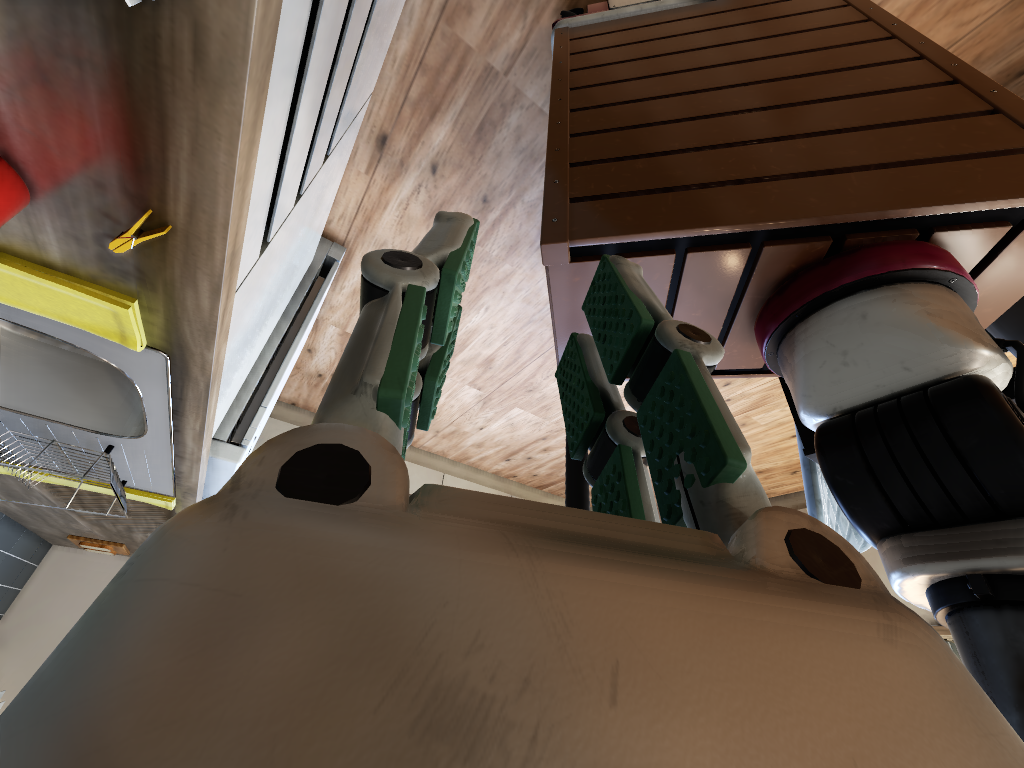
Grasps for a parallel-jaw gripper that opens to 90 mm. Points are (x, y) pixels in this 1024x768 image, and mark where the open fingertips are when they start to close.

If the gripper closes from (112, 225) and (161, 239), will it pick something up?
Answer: No

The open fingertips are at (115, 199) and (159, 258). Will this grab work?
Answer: Yes

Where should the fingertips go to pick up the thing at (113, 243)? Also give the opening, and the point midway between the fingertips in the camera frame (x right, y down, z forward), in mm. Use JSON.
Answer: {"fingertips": [[115, 215], [158, 247]], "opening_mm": 35, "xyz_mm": [-338, -137, 361]}

